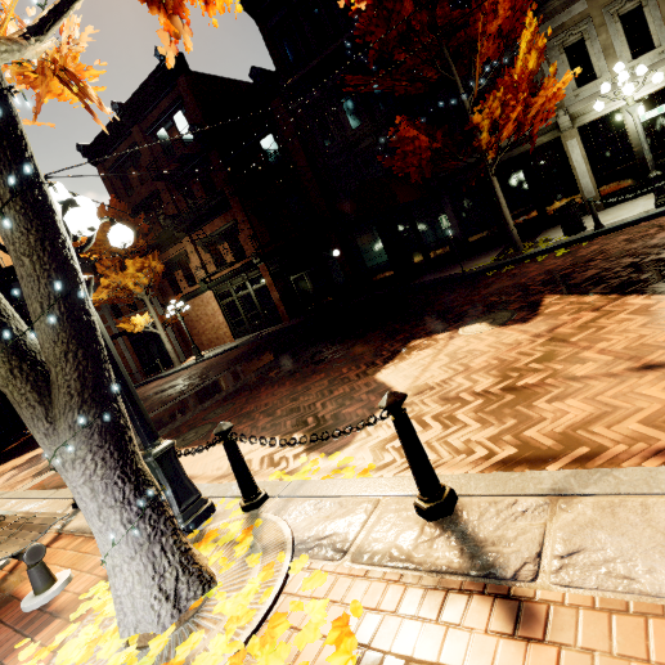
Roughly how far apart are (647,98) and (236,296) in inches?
826

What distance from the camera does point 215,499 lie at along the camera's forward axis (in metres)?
4.67

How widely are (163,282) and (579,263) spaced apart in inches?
1029

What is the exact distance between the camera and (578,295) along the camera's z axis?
637 centimetres

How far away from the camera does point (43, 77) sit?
4.34 m

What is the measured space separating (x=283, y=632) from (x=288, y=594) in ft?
1.11

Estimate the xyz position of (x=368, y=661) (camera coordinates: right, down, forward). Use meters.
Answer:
(0.19, 1.59, 2.12)

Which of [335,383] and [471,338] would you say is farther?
[335,383]

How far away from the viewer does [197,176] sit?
2332 cm

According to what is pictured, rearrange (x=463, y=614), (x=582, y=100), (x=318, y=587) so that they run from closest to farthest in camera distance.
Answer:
(x=463, y=614) → (x=318, y=587) → (x=582, y=100)

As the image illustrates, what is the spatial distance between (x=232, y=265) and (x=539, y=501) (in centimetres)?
2307

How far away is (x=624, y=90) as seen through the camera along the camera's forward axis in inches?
345

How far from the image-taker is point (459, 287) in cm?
1168

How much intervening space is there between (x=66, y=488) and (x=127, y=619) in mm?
6908

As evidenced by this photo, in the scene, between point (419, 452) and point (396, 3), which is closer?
point (419, 452)

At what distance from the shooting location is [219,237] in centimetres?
2387

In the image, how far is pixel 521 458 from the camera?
3203 mm

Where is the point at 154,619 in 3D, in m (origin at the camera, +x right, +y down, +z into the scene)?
(-1.15, 1.87, 2.96)

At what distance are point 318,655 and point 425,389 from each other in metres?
3.54

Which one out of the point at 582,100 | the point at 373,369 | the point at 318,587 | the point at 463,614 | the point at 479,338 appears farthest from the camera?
the point at 582,100

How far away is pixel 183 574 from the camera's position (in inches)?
123

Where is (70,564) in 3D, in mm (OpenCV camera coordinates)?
(-2798, 2464, 4853)

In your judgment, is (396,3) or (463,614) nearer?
(463,614)
